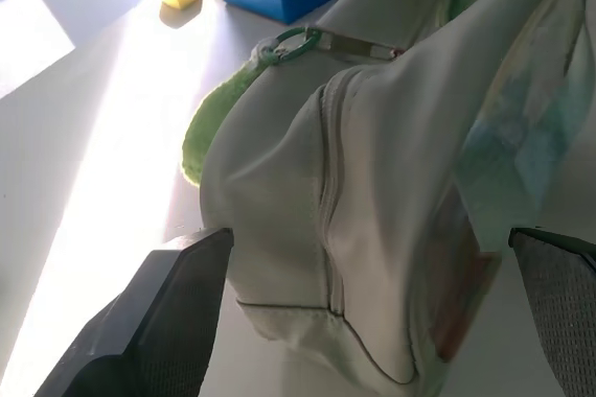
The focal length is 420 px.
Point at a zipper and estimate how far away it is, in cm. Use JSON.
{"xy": [333, 93], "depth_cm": 10.8}
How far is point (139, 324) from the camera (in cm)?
6.1
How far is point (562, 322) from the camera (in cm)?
8.2
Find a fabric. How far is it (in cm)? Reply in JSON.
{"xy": [333, 163], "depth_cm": 10.9}
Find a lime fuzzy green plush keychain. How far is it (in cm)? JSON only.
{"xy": [261, 60], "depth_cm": 14.9}
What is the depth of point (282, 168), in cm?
11.2
